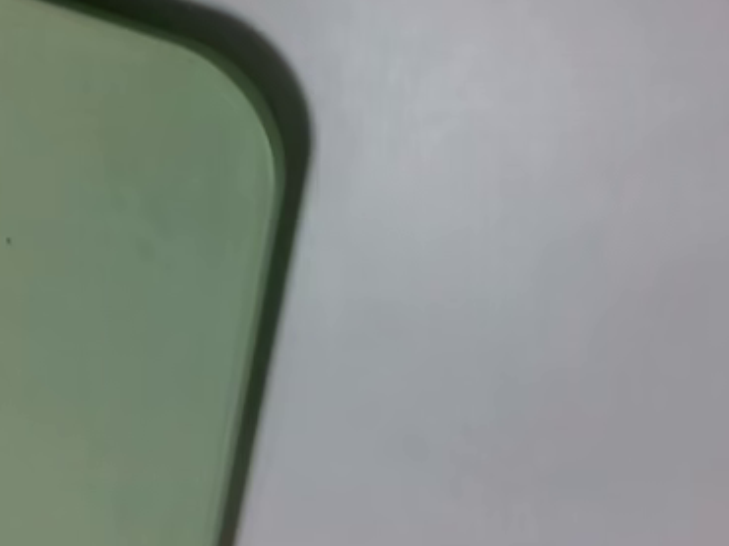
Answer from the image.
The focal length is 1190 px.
Measure the spot at pixel [323, 407] to the spot at pixel [688, 503], straight line. Use centimetres. Answer in JSON.
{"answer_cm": 11}
How far back from the lens is the spot at pixel [576, 152]? Use centimetres. Answer in JSON.
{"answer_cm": 31}
Distance of the spot at pixel [439, 503] from the lens? Use centimetres. Answer in JSON.
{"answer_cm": 37}
Tell me the distance from the viewpoint to the spot at pixel [323, 407]. Use centimetres. Answer in JSON.
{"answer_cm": 37}
Where along the depth axis is the spot at pixel [450, 26], counting from the camera? Use centimetres. Answer in JSON.
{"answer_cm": 30}
Camera-to-spot at pixel [688, 503] range? Use centimetres. Answer in JSON.
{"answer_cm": 34}
the depth at the spot at pixel [260, 177]? Use centimetres. Answer in JSON.
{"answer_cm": 34}
I'd like the distance from the camera to the spot at pixel [505, 189]. Use centimetres. Answer in JSON.
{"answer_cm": 32}
